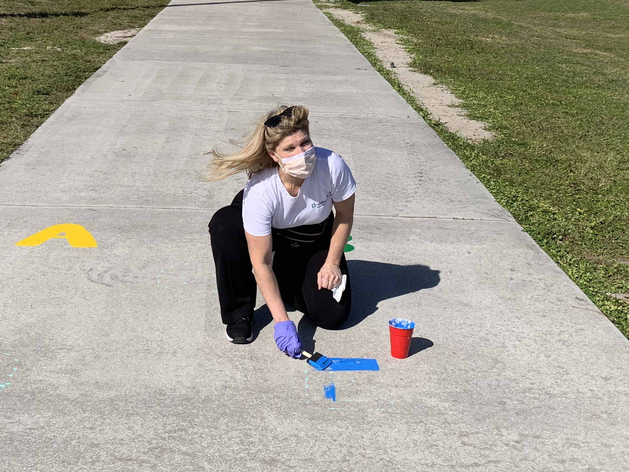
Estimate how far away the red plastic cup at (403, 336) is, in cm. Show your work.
Opposite edges: (402, 318), (396, 358)
Real size ≈ 16.2 cm
Size in the image = √((402 - 396)² + (358 - 318)²) = 40 px
Focal length ≈ 860 px
Distance = focal length · real size / size in the image = 860 · 16.2 / 40 = 348.3 cm
